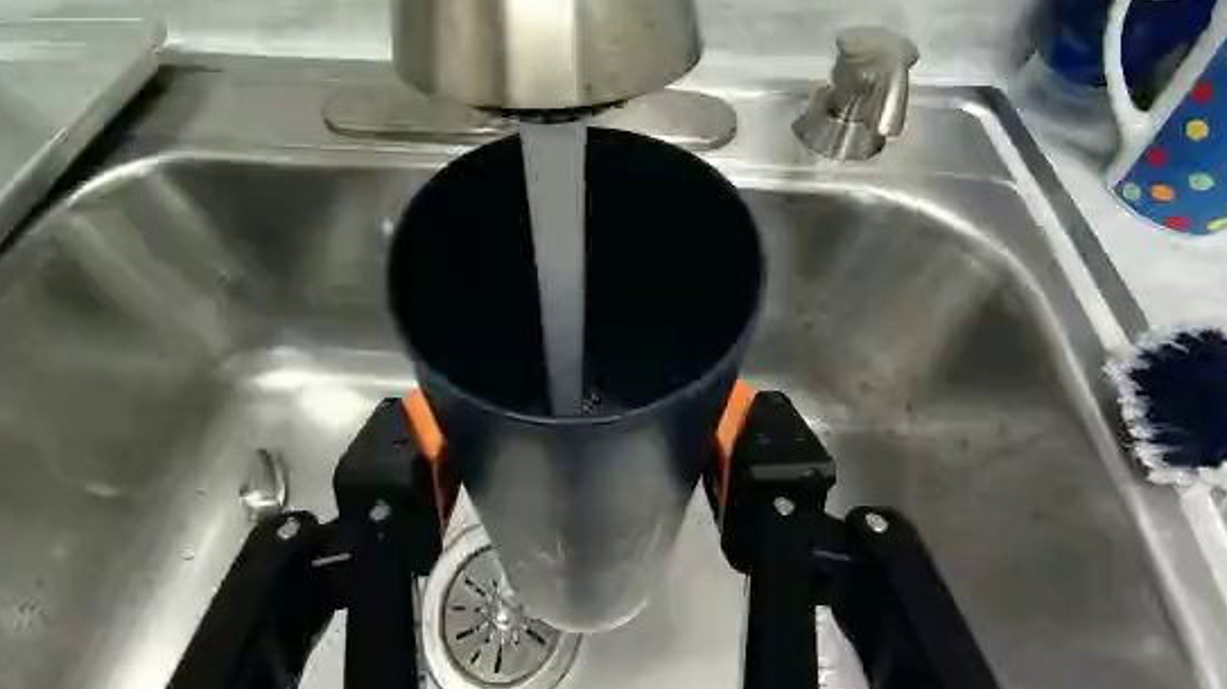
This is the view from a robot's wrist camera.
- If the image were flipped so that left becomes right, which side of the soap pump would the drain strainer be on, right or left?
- right
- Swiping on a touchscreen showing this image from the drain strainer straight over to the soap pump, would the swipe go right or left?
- right
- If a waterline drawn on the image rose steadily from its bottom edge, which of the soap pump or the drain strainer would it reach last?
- the soap pump
